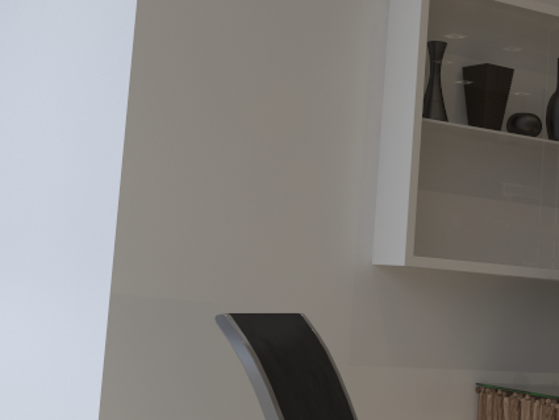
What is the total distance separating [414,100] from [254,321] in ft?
3.59

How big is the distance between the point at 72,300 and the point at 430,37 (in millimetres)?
1372

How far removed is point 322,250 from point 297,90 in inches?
19.8

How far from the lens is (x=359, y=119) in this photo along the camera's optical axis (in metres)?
3.72

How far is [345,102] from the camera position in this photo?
145 inches

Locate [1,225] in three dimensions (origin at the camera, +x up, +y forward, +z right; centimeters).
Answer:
(-5, 413, -98)

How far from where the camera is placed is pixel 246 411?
3.49 meters

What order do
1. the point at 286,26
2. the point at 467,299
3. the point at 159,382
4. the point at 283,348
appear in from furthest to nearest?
1. the point at 467,299
2. the point at 286,26
3. the point at 159,382
4. the point at 283,348

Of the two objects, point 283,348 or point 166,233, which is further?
point 166,233

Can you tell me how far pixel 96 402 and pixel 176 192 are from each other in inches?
24.7

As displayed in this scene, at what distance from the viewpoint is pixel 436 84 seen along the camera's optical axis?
144 inches

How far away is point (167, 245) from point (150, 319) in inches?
8.4

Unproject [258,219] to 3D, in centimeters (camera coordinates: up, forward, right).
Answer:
(-3, 352, -6)

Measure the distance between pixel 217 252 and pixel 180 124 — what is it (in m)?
0.39

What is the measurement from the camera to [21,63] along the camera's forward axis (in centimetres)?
414

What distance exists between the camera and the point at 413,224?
3.61 m

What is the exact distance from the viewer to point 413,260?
361 cm

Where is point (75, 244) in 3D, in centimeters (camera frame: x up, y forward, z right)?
(-10, 352, -61)

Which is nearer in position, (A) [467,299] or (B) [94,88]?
(B) [94,88]

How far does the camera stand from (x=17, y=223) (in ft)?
13.1

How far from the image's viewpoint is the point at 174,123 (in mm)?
3373

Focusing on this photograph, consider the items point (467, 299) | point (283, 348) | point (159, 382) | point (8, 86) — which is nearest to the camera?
point (283, 348)

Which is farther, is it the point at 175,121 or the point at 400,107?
the point at 400,107
